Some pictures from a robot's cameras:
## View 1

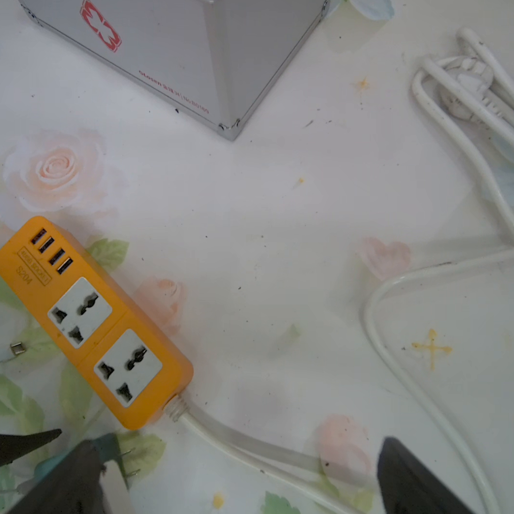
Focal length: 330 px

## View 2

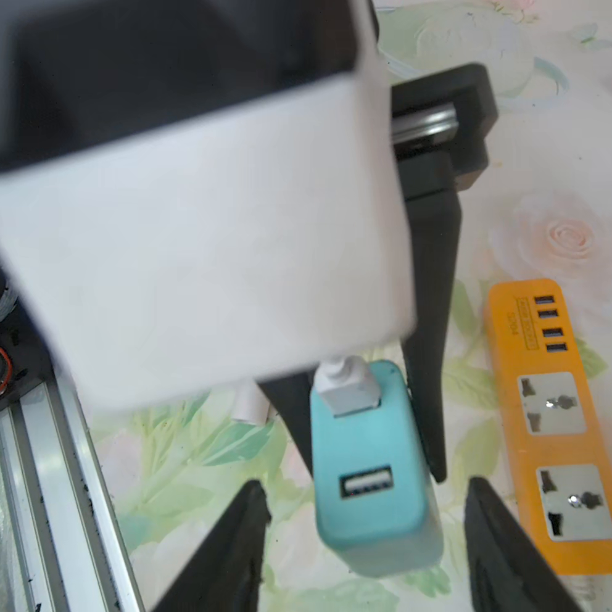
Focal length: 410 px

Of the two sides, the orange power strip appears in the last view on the right.
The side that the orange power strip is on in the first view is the left.
